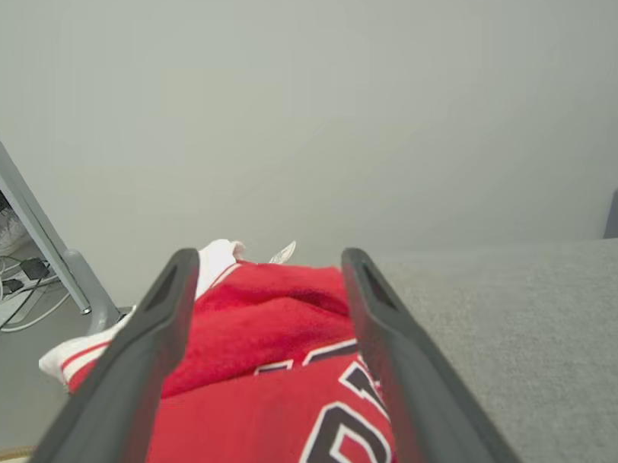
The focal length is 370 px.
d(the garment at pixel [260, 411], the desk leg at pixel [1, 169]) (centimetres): 74.8
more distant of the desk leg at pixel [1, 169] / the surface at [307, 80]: desk leg at pixel [1, 169]
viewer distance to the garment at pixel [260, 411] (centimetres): 12.8
